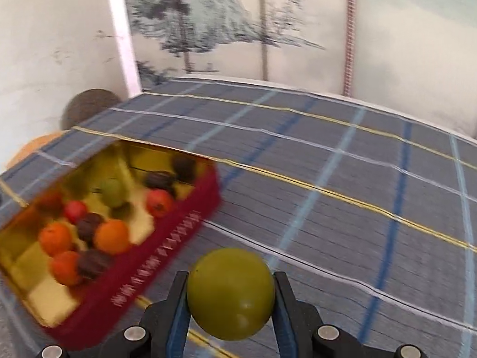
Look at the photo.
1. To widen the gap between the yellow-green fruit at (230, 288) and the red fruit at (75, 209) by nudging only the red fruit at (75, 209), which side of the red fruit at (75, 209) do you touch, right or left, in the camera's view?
right
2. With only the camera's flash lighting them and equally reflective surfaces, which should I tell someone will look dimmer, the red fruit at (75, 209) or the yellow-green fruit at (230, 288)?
the red fruit
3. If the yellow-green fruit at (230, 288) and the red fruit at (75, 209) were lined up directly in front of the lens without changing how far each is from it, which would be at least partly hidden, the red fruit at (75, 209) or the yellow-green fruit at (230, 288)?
the red fruit
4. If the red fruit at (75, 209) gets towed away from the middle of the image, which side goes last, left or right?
right
